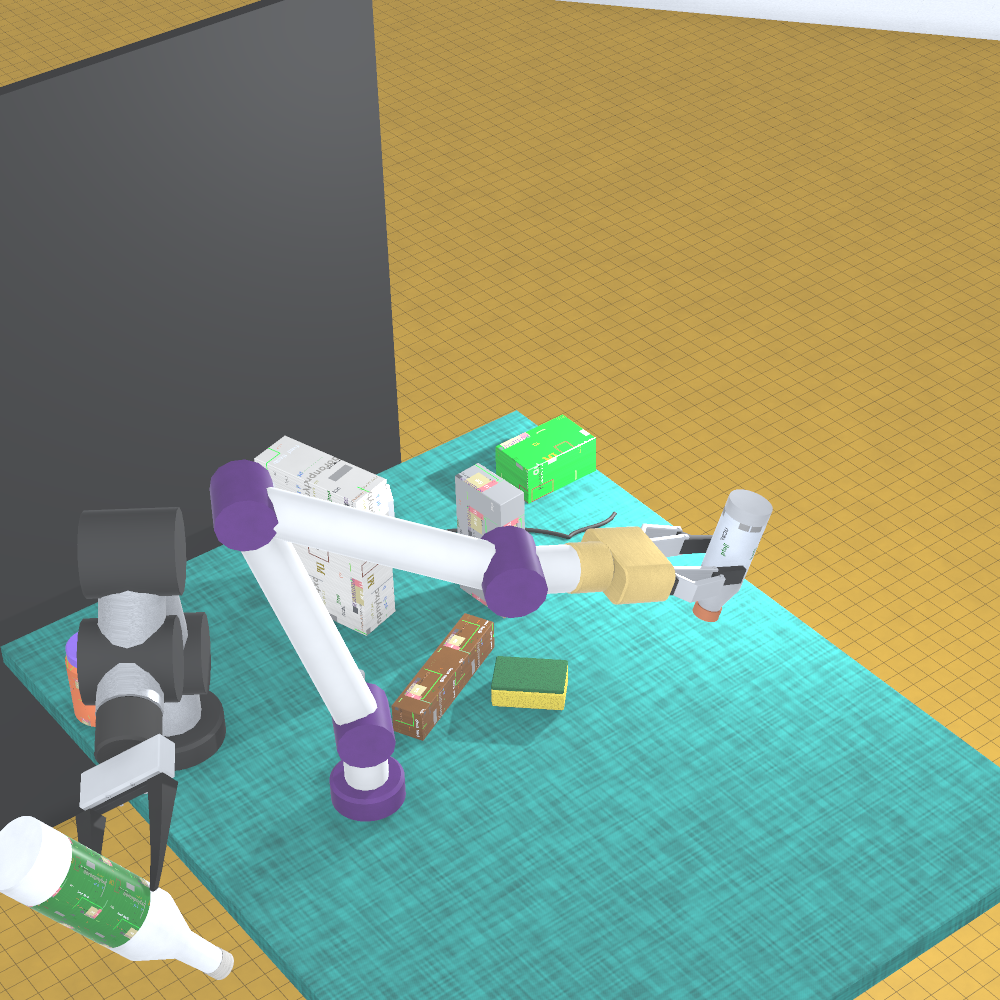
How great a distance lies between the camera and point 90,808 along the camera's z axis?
7.940 ft

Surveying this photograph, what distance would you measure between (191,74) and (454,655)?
2.815ft

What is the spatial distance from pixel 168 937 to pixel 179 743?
15.88 inches

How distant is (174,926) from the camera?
2.318 metres

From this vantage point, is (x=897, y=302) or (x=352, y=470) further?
(x=897, y=302)

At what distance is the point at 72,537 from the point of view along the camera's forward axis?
10.819 ft

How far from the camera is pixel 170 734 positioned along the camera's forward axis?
2692mm

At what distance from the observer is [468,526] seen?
2.867 m

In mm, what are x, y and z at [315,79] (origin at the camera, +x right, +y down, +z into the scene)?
(-251, -572, 3169)

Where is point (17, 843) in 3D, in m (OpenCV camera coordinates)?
(-0.460, 0.327, 2.221)

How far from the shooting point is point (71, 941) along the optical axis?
3.370 metres

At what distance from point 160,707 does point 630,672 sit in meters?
0.623

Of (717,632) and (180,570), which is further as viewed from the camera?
(717,632)

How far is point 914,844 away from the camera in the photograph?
2.575m

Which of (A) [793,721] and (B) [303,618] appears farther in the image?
(A) [793,721]

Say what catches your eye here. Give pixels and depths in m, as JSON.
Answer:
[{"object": "bottle", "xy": [99, 898], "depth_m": 2.247}, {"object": "box", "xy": [546, 458], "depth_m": 3.068}]

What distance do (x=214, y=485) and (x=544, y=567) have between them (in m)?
0.347

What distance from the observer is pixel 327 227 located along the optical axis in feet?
10.862
